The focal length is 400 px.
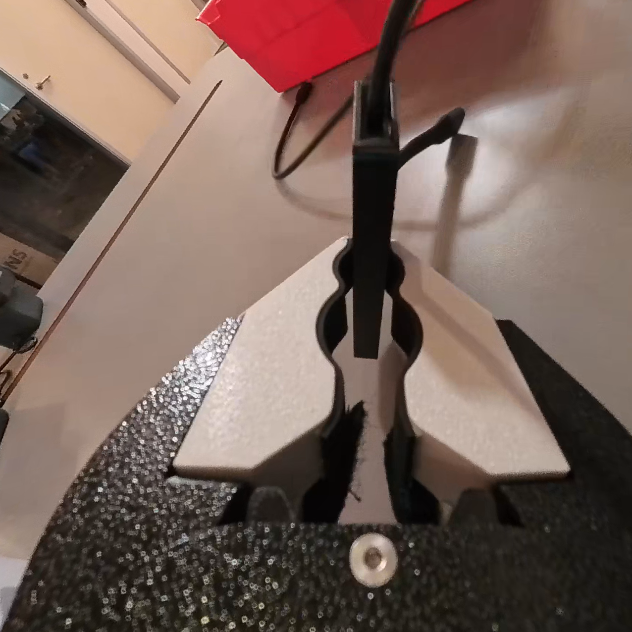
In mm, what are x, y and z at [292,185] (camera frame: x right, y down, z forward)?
(-16, -108, 320)

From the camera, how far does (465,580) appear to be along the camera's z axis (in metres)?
0.05

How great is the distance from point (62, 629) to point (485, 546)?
0.169 feet

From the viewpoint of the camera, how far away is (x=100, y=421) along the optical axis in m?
0.33

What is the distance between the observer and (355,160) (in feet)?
0.30

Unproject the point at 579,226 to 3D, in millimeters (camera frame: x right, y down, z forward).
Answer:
(109, -37, 148)

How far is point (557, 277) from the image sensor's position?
0.474 ft

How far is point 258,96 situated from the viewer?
0.49 m

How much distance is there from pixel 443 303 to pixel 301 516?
11.8 cm

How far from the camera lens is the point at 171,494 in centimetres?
6.6

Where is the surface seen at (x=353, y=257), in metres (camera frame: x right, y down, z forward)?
(0.012, -0.017, 0.112)

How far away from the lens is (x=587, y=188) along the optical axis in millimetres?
152

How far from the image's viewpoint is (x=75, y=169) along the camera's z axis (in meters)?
3.76

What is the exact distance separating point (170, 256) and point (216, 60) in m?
0.57

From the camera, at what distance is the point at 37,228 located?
11.758 ft
